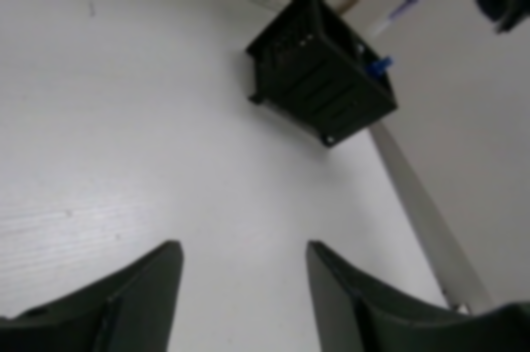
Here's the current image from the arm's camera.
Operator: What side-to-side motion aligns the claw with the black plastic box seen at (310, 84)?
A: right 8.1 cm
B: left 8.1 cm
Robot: A
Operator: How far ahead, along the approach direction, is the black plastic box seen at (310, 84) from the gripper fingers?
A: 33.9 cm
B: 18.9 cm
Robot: A
